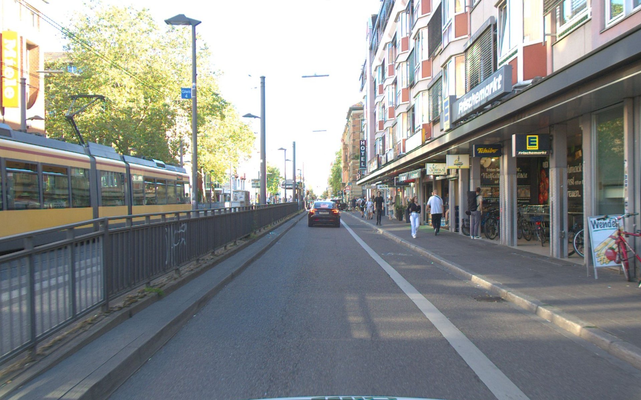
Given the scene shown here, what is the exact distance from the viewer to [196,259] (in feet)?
31.5

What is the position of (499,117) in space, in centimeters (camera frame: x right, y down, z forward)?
(426, -185, 1320)

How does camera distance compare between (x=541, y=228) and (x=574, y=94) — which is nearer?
(x=574, y=94)

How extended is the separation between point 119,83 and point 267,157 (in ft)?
100

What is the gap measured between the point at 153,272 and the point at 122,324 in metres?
1.57

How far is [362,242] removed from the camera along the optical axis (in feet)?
72.6

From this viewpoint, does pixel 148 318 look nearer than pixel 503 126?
Yes

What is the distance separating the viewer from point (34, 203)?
14.9m

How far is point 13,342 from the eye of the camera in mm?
3933

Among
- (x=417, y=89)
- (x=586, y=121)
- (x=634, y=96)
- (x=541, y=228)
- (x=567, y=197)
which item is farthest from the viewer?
(x=417, y=89)

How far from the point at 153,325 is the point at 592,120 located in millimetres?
9279

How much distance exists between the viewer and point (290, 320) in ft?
22.7

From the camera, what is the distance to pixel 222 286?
8.89m

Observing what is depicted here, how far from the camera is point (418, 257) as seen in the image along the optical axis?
15.9 meters

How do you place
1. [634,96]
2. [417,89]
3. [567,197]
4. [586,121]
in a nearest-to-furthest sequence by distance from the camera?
1. [634,96]
2. [586,121]
3. [567,197]
4. [417,89]

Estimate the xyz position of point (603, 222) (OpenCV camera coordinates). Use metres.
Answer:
(4.76, 0.43, 9.25)

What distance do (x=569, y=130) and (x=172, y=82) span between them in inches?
1743

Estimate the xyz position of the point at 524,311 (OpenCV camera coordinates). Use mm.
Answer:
(2891, 1593, 7824)

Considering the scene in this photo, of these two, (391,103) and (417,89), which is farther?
(391,103)

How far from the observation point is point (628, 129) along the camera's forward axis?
9.37m

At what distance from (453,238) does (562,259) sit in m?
8.58

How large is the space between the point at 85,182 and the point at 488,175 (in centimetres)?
1482

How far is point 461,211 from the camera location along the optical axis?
21201 mm
